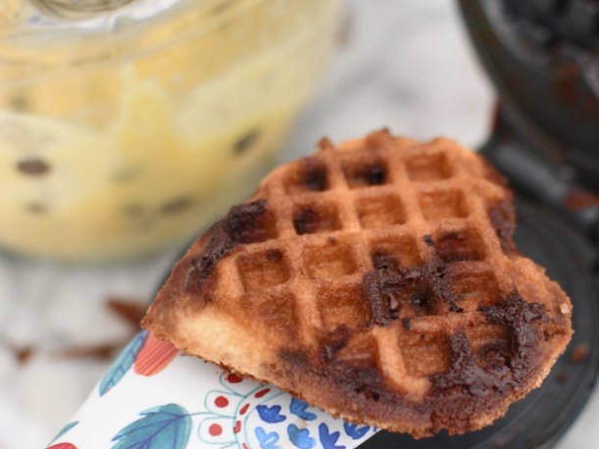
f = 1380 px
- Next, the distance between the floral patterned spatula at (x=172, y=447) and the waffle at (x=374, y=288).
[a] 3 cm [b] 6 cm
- b
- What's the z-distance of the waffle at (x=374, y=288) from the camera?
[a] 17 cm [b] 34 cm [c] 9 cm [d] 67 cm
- b
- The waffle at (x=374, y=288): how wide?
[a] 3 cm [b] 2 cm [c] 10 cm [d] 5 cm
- c
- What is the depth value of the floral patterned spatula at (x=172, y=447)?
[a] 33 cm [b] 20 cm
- a
